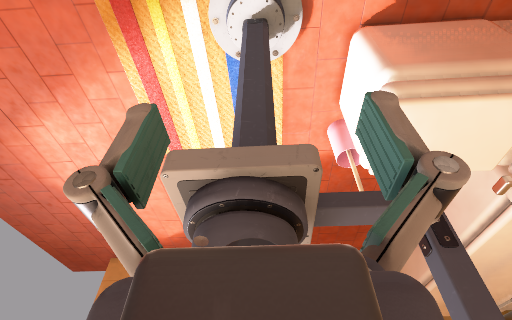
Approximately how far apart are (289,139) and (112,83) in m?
0.940

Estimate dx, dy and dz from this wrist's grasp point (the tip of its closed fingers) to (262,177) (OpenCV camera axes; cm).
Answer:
(0.4, 3.8, 12.4)

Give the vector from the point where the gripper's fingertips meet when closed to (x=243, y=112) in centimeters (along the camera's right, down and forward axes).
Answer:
(-2.9, -8.1, 44.8)

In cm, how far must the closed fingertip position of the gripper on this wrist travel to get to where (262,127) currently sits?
41.1

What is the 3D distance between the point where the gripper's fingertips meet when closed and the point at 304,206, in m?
0.169

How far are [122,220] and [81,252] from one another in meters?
3.075

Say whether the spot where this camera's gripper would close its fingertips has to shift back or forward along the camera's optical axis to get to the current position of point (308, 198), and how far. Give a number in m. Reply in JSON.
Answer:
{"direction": "forward", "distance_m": 0.149}

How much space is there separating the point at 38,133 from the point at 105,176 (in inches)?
72.37

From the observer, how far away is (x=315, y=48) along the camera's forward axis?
3.832ft

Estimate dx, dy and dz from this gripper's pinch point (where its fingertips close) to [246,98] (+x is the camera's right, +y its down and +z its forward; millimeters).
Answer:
(-24, -119, 485)

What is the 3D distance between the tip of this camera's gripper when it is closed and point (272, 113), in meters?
0.471

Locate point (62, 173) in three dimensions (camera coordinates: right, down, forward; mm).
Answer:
(-1250, 87, 1755)

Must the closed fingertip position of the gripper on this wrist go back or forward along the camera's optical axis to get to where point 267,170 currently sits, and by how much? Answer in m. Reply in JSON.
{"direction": "forward", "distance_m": 0.118}

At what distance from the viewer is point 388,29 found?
3.345 feet

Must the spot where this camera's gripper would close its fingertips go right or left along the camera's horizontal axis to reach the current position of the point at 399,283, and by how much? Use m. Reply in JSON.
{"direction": "right", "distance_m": 0.026}

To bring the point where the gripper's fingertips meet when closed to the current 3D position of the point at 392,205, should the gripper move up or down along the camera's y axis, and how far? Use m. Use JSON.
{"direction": "down", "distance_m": 0.035}

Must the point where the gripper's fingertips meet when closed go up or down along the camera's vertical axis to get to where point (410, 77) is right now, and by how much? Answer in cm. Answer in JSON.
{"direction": "up", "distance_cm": 22.8}

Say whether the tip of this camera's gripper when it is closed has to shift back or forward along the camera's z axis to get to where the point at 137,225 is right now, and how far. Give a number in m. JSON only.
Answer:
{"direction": "back", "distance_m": 0.053}

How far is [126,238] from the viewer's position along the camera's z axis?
79mm

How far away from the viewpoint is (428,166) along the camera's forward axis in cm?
8.9
